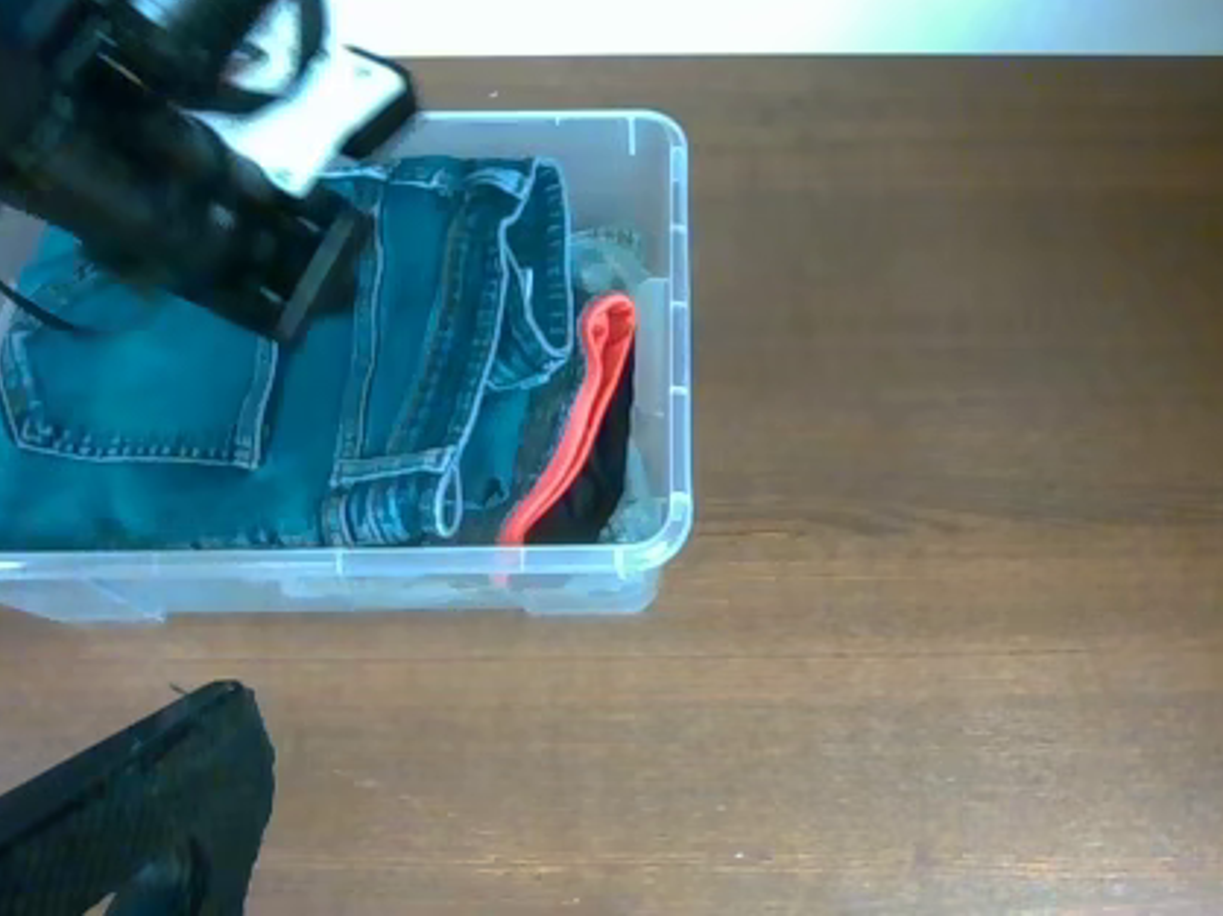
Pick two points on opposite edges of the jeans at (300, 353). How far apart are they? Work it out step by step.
Real span ≈ 29.6 cm
Opposite edges: (1, 359), (571, 349)
Apparent span = √((571 − 1)² + (359 − 349)²) = 570 px
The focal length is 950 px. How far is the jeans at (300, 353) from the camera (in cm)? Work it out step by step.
Distance from the camera = focal length × real span ÷ apparent span = 950 × 29.6 ÷ 570 = 49.3 cm
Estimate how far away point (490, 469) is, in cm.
47.2
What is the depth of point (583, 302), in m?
0.534
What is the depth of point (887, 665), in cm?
53.2
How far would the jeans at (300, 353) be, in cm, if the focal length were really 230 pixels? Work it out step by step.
Distance from the camera = focal length × real span ÷ apparent span = 230 × 29.6 ÷ 570 = 11.9 cm
